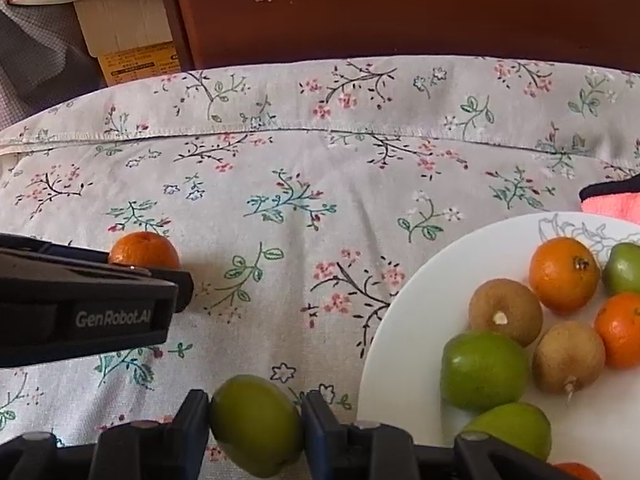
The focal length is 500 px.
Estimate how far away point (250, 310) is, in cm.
21.8
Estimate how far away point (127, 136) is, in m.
0.33
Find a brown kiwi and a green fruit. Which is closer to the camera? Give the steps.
Brown kiwi: pixel (504, 305), depth ≈ 16.3 cm
Green fruit: pixel (257, 428), depth ≈ 12.4 cm
Comparison: 12.4 < 16.3
Answer: green fruit
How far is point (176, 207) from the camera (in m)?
0.27
